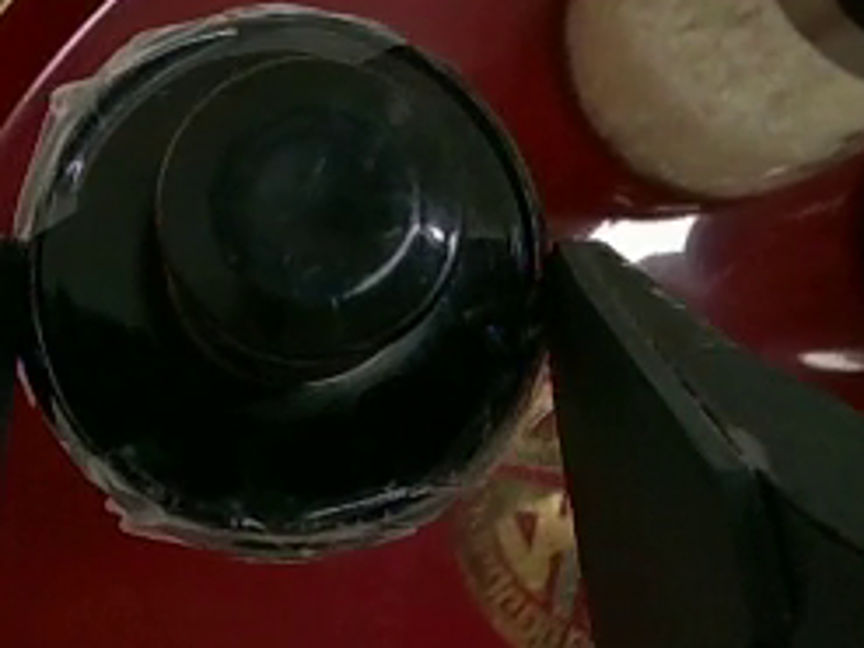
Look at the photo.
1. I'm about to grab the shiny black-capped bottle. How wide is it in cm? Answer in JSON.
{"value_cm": 5.2}
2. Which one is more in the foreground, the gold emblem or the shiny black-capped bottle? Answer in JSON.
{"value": "shiny black-capped bottle"}
